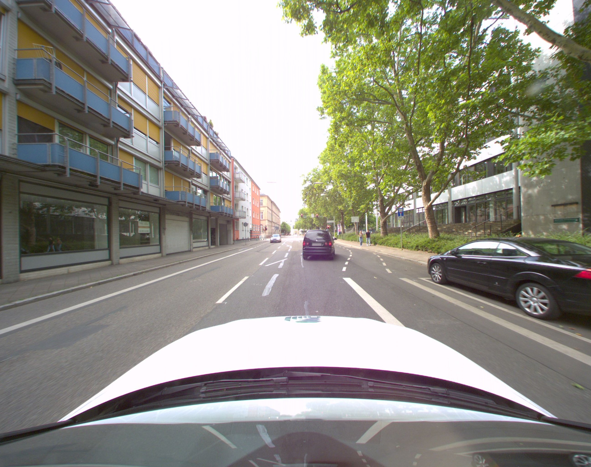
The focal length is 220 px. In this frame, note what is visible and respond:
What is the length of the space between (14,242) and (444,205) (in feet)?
130

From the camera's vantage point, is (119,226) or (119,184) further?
(119,226)

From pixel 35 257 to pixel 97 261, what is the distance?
247 cm

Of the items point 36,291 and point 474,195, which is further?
point 474,195

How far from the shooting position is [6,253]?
699cm

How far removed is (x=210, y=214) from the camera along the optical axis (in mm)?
23236

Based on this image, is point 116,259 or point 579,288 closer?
point 579,288

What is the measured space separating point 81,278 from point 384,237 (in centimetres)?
2232

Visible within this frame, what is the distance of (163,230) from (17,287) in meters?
8.73

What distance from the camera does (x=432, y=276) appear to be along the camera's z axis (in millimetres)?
6849

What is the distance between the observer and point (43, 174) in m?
7.51

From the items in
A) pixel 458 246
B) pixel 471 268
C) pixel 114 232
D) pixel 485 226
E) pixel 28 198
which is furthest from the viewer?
pixel 485 226

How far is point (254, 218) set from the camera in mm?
46370

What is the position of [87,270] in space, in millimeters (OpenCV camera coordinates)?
(-9165, 1648, 9570)

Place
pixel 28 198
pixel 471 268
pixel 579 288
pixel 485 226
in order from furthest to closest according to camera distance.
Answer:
1. pixel 485 226
2. pixel 28 198
3. pixel 471 268
4. pixel 579 288

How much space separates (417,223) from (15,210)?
1433 inches

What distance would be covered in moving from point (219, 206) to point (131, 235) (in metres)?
9.12

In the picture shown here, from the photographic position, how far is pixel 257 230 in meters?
49.3

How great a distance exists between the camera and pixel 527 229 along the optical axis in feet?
51.3

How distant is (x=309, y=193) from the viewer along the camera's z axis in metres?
38.9

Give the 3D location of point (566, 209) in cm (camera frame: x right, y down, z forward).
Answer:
(1605, -135, 1333)

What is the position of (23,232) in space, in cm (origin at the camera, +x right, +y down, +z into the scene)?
(-936, 1, 748)

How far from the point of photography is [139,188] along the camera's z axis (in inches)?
432
